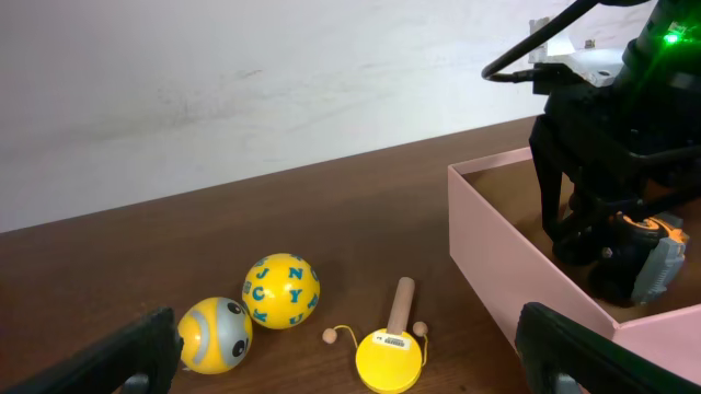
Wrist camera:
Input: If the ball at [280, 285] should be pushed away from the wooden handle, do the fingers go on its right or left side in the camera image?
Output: Right
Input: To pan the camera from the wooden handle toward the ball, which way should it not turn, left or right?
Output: Right
